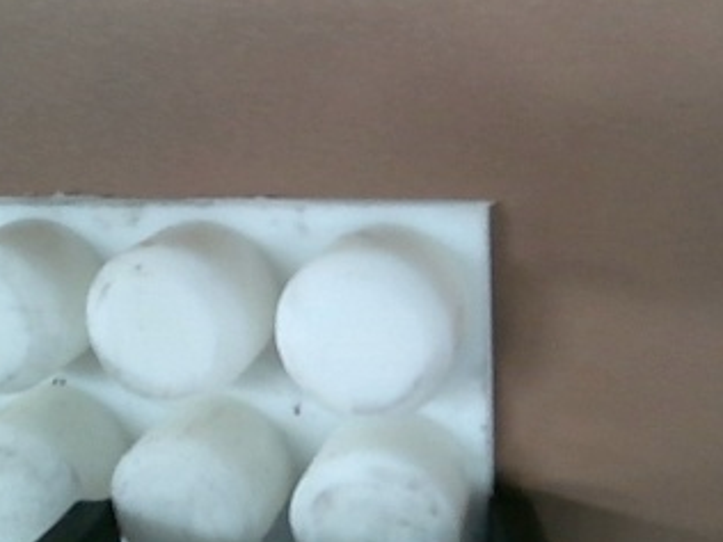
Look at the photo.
Input: What's the camera's distance to the spot at pixel (401, 348)? Use cm. Digits only.
Output: 12.6
Input: What's the camera depth reading for the spot at pixel (310, 465)? Use cm. Digits only.
Output: 14.3
Input: If you measured straight from the spot at pixel (163, 202) to the spot at pixel (188, 268) with a ruler, what would you get? Use cm. Digits only.
Output: 2.3
Input: Determine whether the spot at pixel (12, 399) is positioned at a distance of less than 6.7 cm from the camera. Answer yes or no.
Output: No
Input: how far is the spot at pixel (351, 110) from the spot at pixel (477, 37) in real life
Use cm. Digits only.
Output: 2.3
Input: Judging from the image, how far is the spot at pixel (401, 348) from the spot at pixel (310, 465)? Use cm. Digits only.
Output: 3.0
Input: What depth would a depth sensor at the camera report for the spot at pixel (351, 110)? Use cm. Digits only.
Output: 14.1
